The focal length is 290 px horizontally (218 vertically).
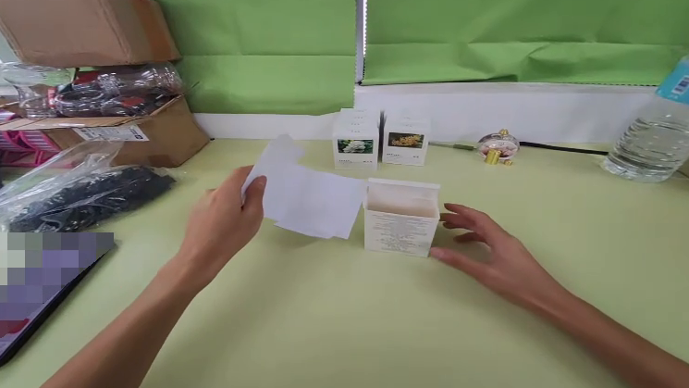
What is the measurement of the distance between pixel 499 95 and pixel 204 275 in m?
0.591

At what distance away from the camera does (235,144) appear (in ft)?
2.115

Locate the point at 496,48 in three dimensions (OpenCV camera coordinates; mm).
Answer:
(306, -377, 503)

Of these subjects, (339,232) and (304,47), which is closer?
(339,232)

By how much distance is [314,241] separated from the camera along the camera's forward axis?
1.334ft

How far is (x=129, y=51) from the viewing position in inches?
16.19

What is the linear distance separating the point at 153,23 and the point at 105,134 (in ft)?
0.901

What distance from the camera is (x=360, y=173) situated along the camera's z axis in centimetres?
55.2

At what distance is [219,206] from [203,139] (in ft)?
1.347

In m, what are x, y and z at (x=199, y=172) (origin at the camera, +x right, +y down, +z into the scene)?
(-0.273, -0.054, 0.547)

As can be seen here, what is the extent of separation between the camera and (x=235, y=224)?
0.988 feet

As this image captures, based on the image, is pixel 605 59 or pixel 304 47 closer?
pixel 304 47

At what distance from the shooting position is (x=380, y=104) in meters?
0.544

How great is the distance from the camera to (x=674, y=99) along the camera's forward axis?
37.6cm

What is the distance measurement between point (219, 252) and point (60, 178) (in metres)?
0.352

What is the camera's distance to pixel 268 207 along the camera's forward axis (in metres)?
0.412

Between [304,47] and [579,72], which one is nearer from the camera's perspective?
[304,47]

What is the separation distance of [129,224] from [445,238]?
1.521 ft

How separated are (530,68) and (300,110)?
0.500 metres

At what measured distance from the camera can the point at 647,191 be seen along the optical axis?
48.2 centimetres

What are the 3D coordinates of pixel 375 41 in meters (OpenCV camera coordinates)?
(0.064, -0.406, 0.511)
